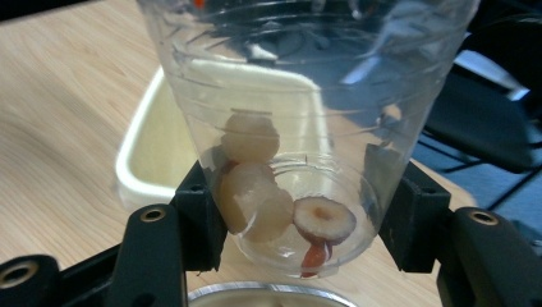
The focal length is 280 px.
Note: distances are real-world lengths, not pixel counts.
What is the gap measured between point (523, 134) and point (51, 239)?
116.1 centimetres

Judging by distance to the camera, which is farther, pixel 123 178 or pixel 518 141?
pixel 518 141

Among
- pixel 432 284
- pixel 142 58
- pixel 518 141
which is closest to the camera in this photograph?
pixel 432 284

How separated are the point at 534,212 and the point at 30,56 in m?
1.820

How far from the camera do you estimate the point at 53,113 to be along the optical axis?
15.01 inches

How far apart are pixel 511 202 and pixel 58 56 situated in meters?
1.700

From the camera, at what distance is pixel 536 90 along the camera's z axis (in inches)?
27.97

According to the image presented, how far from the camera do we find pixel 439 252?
0.076m

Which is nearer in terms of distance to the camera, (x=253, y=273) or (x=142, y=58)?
(x=253, y=273)

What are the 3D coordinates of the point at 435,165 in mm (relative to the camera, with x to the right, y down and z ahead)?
(770, 53, 1284)

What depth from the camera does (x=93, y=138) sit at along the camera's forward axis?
36.9 centimetres

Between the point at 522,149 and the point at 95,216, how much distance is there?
1.056 metres

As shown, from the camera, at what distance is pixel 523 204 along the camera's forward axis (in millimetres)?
1263

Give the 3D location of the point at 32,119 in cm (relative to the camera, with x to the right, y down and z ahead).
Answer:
(-31.8, -4.7, 36.9)

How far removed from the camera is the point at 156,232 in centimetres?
6.3

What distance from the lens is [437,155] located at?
1330mm

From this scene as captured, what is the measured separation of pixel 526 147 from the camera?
2.650 feet
